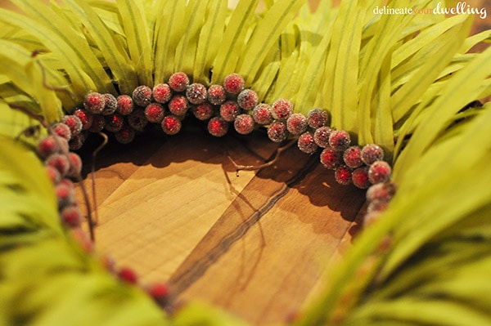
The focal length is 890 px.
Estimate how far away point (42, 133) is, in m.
0.448
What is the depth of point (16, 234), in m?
0.396
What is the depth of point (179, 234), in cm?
45.8
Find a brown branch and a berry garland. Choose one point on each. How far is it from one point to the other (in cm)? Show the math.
Brown branch: at (264, 164), depth ≈ 48.2 cm
Berry garland: at (218, 126), depth ≈ 50.4 cm
Difference in the image plane ≈ 3.4 cm
Depth difference = 50.4 − 48.2 = 2.2 cm
Distance = √(difference in the image plane² + depth difference²) = √(3.4² + 2.2²) = 4.0 cm
